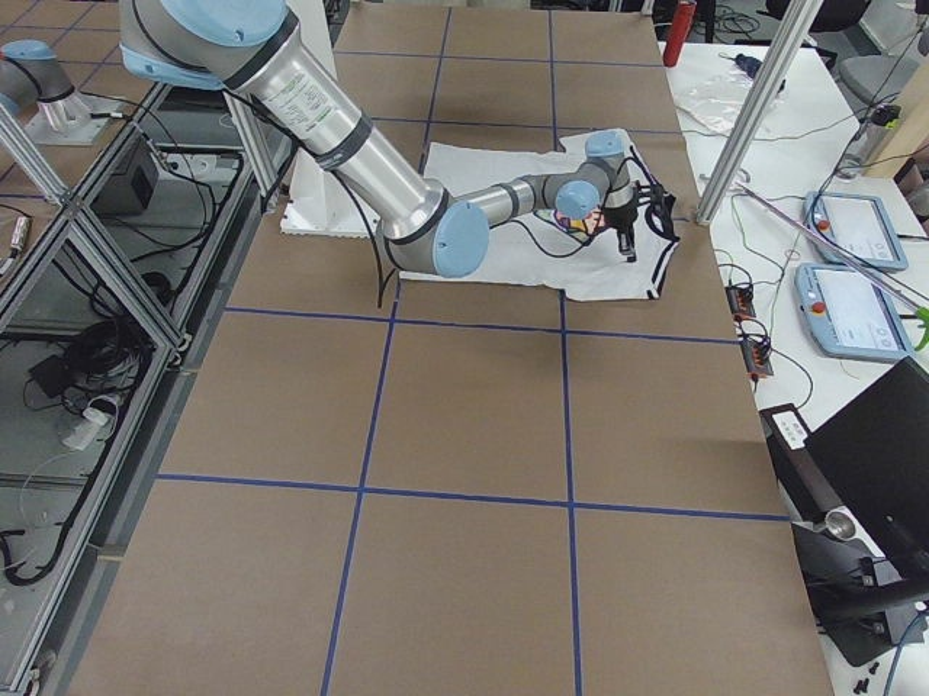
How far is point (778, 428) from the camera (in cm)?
113.9
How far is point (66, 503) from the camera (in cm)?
173.6
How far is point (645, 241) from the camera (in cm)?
141.2
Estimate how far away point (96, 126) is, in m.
1.704
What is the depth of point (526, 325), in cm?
125.3
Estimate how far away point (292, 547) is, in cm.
96.4
